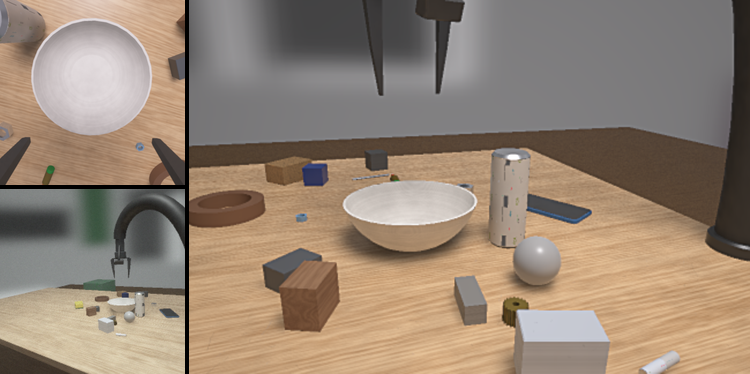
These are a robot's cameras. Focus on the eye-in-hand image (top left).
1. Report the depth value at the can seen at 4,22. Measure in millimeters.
146 mm.
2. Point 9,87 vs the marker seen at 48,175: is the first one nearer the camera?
Yes.
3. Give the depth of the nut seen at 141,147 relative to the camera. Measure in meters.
0.350 m.
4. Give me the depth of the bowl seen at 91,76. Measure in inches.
11.6 in.
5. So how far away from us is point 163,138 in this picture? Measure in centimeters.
34.6 cm.
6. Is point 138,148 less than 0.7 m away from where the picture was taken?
Yes.
